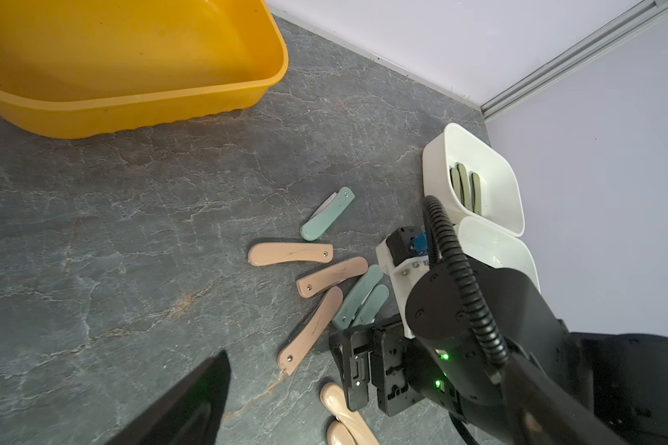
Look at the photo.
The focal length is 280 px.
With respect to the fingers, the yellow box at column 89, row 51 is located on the left.
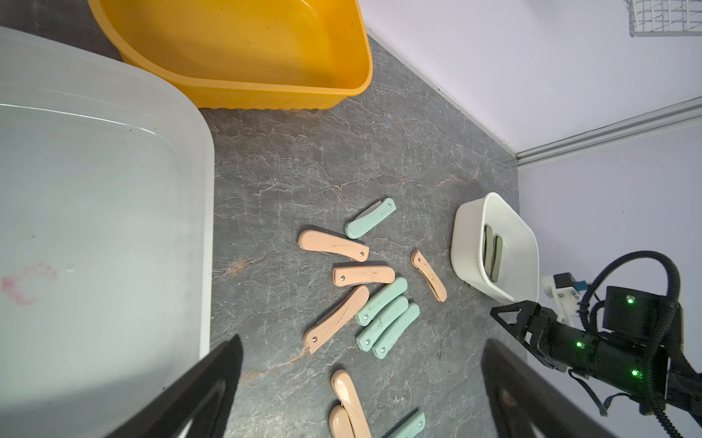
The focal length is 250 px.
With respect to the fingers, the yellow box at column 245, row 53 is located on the left.
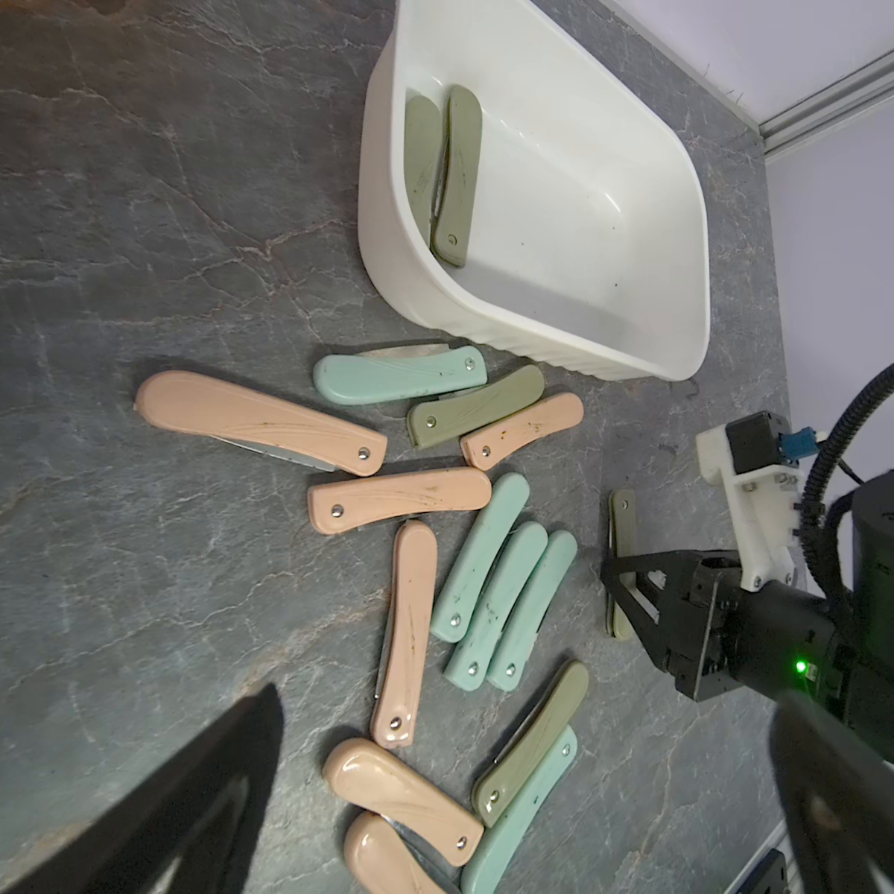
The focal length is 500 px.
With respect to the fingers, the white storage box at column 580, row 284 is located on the right.
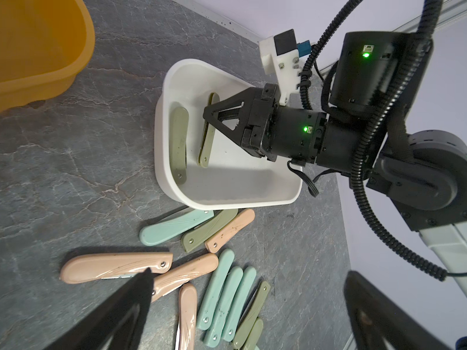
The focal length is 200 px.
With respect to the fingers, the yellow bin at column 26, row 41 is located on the left.
